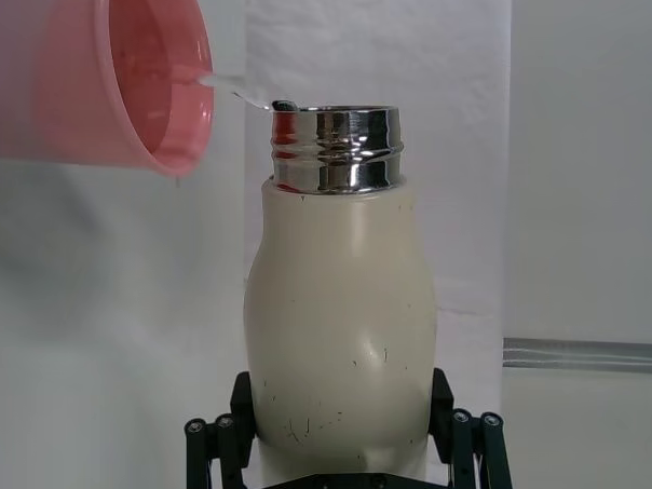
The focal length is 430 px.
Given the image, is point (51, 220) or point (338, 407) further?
point (51, 220)

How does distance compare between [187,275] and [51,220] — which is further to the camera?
[187,275]

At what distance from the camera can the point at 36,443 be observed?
6.96 inches

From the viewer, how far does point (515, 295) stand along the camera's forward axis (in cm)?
70.0

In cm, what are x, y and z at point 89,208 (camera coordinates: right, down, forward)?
(-11.5, -1.7, 20.5)

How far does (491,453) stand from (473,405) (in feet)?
1.368

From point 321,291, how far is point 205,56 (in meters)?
0.104

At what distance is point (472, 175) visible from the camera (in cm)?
50.8

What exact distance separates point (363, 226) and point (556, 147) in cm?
67.8

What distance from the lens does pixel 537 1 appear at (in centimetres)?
65.7

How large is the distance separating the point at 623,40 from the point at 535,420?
0.626 metres

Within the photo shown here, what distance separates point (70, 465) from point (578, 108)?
0.767m

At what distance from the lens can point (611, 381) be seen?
692 millimetres

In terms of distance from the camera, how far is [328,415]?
0.129m

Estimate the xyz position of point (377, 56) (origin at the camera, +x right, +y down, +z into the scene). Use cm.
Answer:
(6.3, -23.1, 52.1)

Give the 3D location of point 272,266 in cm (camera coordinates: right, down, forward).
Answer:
(-1.6, 0.6, 12.7)

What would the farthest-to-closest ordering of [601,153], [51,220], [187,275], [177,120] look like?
[601,153] → [187,275] → [51,220] → [177,120]

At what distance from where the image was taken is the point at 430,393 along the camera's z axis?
0.480 feet

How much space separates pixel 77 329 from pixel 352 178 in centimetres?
16.0

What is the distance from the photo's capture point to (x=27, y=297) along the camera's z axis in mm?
171

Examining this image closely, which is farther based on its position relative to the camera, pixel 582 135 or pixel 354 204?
pixel 582 135

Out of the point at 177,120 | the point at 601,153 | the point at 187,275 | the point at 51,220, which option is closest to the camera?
the point at 177,120

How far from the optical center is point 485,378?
50.8 cm
